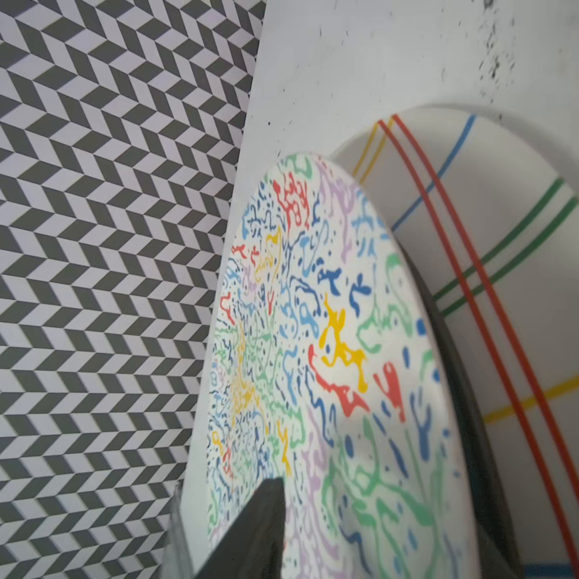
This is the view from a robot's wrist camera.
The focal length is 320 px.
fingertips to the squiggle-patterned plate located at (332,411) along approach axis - 2 centimeters
